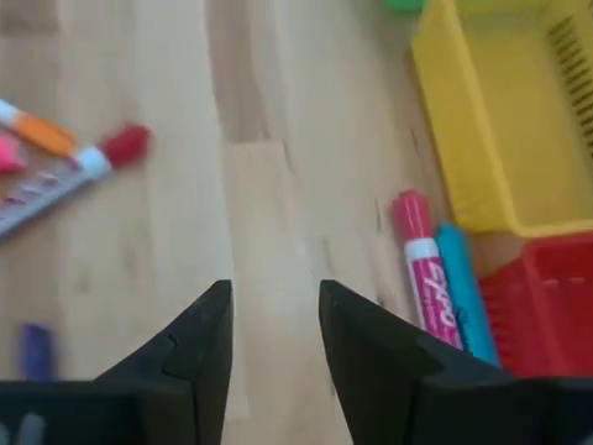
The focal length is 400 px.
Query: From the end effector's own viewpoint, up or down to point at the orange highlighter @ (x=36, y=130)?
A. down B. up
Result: B.
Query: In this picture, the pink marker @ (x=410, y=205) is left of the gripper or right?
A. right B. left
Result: A.
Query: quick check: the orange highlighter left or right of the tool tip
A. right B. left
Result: B.
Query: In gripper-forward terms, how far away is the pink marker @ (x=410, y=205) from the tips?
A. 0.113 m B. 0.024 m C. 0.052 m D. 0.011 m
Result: A.
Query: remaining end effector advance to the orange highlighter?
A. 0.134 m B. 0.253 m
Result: A.
